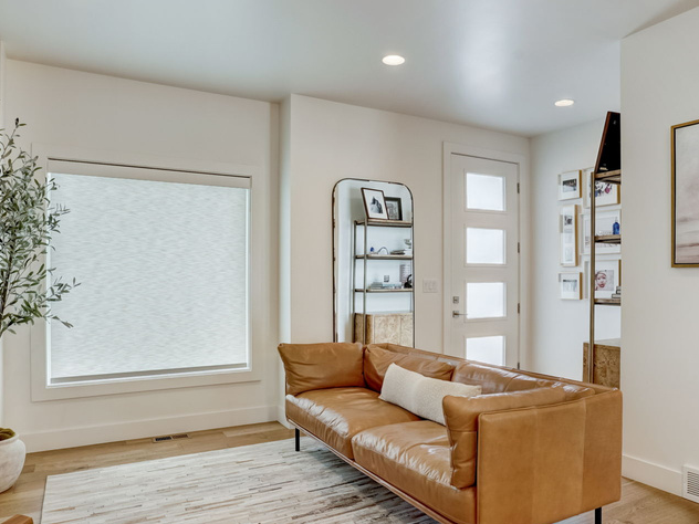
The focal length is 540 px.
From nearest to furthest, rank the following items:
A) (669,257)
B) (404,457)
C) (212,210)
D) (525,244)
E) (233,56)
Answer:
(404,457) < (669,257) < (233,56) < (212,210) < (525,244)

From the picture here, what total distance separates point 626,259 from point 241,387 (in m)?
3.03

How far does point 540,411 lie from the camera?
2.12 metres

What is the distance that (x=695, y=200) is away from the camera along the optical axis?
284cm

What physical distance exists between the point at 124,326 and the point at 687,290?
3.75 meters

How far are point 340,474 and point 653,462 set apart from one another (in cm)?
184

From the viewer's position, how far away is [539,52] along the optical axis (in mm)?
3485

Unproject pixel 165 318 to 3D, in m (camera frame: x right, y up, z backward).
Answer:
(-1.42, -0.44, -4.24)

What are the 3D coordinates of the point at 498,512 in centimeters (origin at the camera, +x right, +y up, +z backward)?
(57, -96, -204)

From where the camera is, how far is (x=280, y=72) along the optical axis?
3.91 metres

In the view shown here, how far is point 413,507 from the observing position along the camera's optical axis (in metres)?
2.84

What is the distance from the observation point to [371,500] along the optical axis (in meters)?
2.92

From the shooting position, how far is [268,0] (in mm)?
2895

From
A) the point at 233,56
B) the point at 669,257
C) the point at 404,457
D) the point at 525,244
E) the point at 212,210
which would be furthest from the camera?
the point at 525,244

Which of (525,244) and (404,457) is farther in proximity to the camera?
(525,244)

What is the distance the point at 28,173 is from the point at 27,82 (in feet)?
2.83

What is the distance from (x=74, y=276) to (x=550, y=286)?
4211 millimetres

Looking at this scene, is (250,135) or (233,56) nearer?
(233,56)

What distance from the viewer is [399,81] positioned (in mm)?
4078

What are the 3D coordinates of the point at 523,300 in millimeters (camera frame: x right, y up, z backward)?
(1816, -398, -5550)

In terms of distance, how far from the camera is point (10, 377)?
12.3ft

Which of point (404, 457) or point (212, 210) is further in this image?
point (212, 210)

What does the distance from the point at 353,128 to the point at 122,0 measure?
7.00ft
